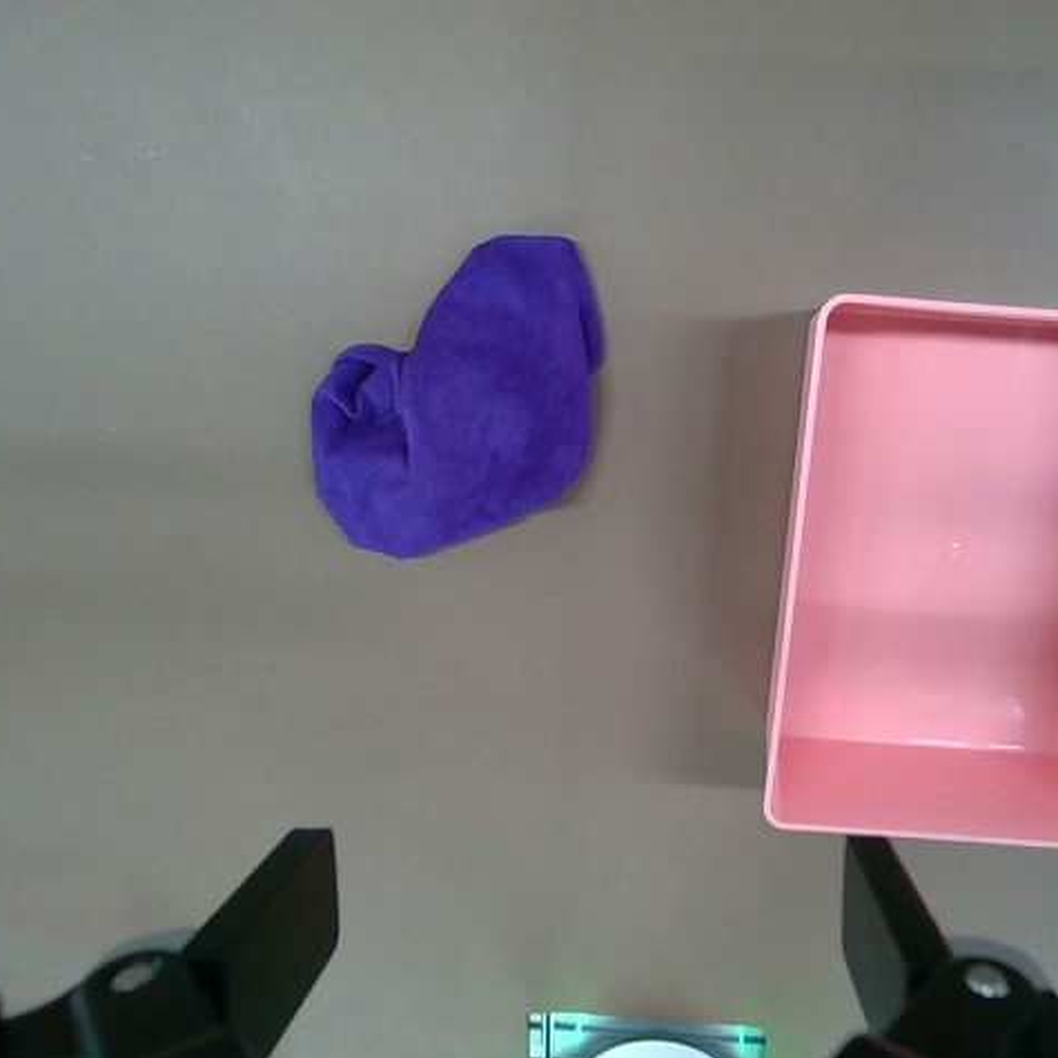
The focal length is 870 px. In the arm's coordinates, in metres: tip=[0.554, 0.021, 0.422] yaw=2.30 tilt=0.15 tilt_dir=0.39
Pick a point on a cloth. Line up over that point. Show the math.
Cloth: pixel (468, 404)
Where the gripper would land: (666, 463)
Error right in the picture ~ -0.124 m
Error up in the picture ~ 0.043 m
Picture right, in the arm's axes = (cos(yaw), sin(yaw)) = (cos(2.30), sin(2.30)) = (-0.666, 0.746)
Picture up, in the arm's axes = (-sin(yaw), cos(yaw)) = (-0.746, -0.666)
Move = error right * picture right + error up * picture up = -0.124 * (-0.666, 0.746) + 0.043 * (-0.746, -0.666) = (0.051, -0.121) m
New position = tip + move = (0.554, 0.021) + (0.051, -0.121) = (0.605, -0.100) m
Distance to move = sqrt(0.051**2 + (-0.121)**2) = 0.131 m
Lined up already (within 0.02 m)? 0.131 >= 0.02, so no
